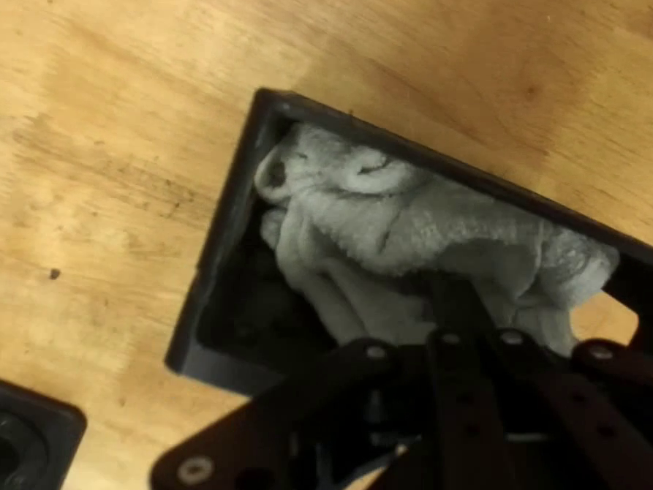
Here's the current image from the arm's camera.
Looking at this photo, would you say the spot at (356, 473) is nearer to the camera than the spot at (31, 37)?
Yes
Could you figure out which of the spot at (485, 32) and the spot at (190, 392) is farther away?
The spot at (190, 392)
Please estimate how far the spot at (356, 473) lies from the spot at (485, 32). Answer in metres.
~0.210m
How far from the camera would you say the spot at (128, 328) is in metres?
~0.288m
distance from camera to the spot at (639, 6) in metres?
~0.244m
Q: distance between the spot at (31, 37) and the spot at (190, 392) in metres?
~0.191m
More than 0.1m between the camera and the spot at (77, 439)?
Yes
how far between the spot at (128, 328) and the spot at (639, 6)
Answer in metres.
~0.299m
